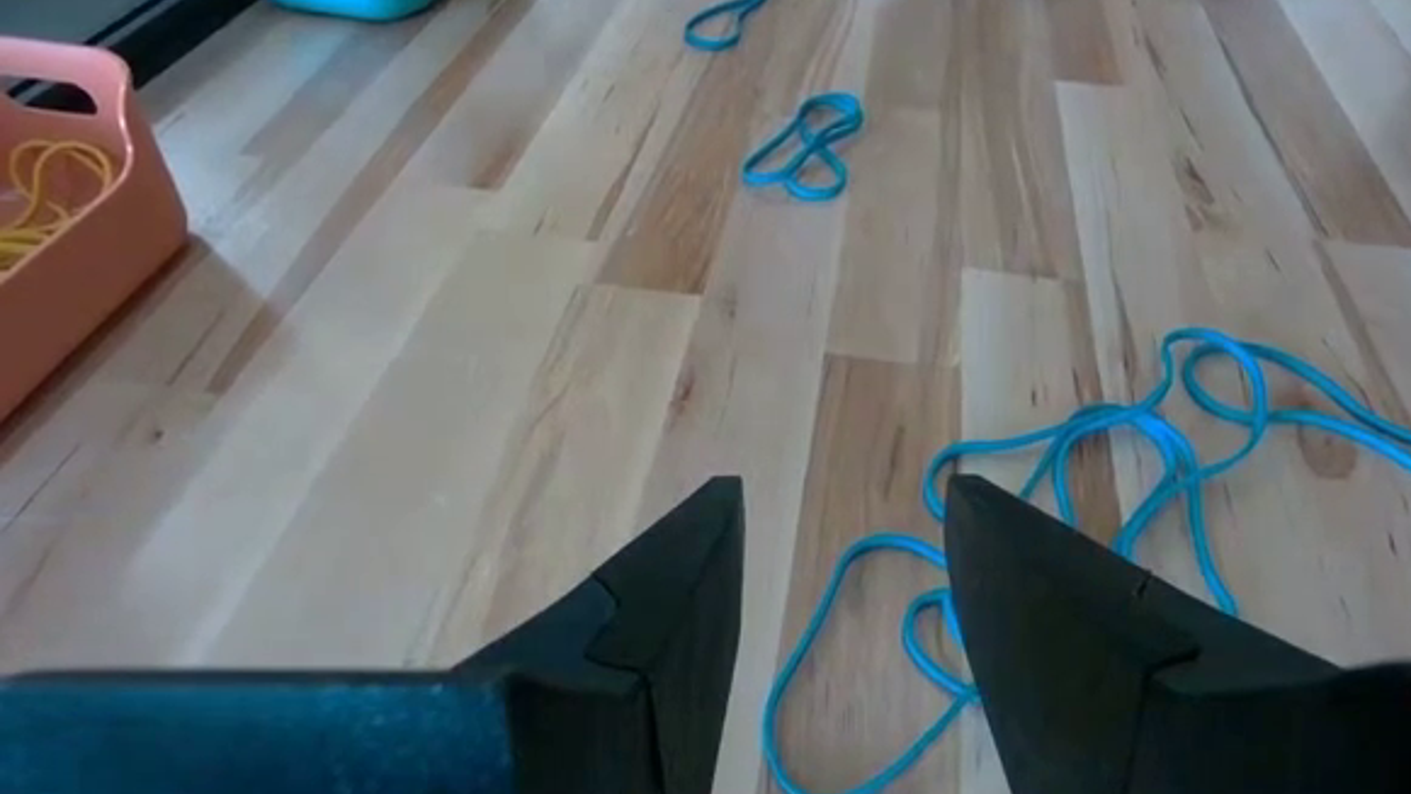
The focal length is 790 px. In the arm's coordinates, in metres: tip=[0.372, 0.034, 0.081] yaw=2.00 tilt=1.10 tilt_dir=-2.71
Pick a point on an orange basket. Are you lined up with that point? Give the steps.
Orange basket: pixel (105, 251)
Spot straight below the gripper: (825, 739)
Gap right in the image ≈ -0.220 m
Gap up in the image ≈ 0.130 m
Image right, in the arm's axes = (cos(yaw), sin(yaw)) = (cos(2.00), sin(2.00)) = (-0.416, 0.909)
Image up, in the arm's axes = (-sin(yaw), cos(yaw)) = (-0.909, -0.416)
Move = gap right × image right + gap up × image up = -0.220 × (-0.416, 0.909) + 0.130 × (-0.909, -0.416) = (-0.027, -0.254) m
Target = tip + move = (0.372, 0.034) + (-0.027, -0.254) = (0.345, -0.220) m
Length of the move = √((-0.027)² + (-0.254)²) = 0.255 m
Lined up (within 0.02 m)? 0.255 ≥ 0.02, so no
